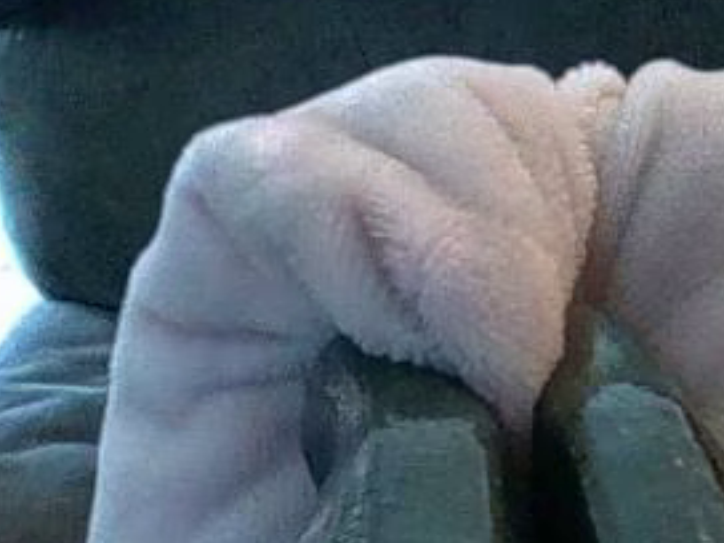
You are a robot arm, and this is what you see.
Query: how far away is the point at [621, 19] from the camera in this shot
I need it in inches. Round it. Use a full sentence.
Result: The point at [621, 19] lies at roughly 23 inches from the camera.
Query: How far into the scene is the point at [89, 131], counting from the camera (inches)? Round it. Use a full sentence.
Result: The distance between the lens and the point at [89, 131] is 25 inches.
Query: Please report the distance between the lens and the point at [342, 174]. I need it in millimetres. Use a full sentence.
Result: In camera coordinates, the point at [342, 174] has a depth of 89 millimetres.
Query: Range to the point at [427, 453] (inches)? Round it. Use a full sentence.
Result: The camera is separated from the point at [427, 453] by 3 inches.
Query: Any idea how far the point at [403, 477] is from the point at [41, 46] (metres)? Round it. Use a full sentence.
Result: distance from the point at [403, 477] to the point at [41, 46] is roughly 0.64 metres
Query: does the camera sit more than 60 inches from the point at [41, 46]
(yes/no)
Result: No
